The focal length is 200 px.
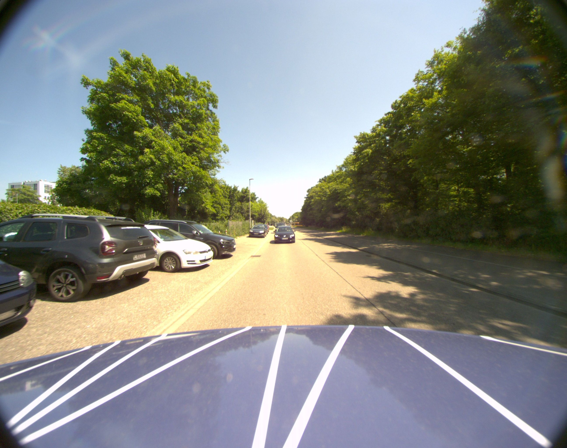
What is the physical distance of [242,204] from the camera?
66.7 meters

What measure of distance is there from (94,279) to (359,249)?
12.2 m

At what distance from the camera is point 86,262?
12.2 ft

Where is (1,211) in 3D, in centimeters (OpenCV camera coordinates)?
(-906, -47, 637)

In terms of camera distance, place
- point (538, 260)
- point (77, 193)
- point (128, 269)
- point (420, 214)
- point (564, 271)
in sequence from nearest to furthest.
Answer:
1. point (128, 269)
2. point (564, 271)
3. point (538, 260)
4. point (420, 214)
5. point (77, 193)

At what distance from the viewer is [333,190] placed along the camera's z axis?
37801 millimetres

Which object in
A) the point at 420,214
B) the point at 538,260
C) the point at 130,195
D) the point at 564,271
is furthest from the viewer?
the point at 130,195

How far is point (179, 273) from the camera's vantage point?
264 inches

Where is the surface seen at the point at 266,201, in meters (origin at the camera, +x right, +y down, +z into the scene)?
(-6.59, -8.77, 70.46)

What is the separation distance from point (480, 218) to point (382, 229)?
13368 millimetres

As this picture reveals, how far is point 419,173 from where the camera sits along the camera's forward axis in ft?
35.8

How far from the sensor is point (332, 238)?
20767 mm

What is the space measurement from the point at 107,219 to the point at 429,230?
1946 centimetres

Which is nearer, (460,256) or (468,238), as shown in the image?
(460,256)

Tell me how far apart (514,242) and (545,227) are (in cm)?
209

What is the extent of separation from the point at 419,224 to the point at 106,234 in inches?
689

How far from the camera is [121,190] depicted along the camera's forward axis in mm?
14776

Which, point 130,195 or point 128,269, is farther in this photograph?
point 130,195

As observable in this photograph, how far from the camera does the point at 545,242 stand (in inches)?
336

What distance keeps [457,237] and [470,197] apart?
235 centimetres

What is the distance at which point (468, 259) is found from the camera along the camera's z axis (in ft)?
26.2

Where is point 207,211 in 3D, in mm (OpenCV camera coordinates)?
(-6906, -1278, 17794)
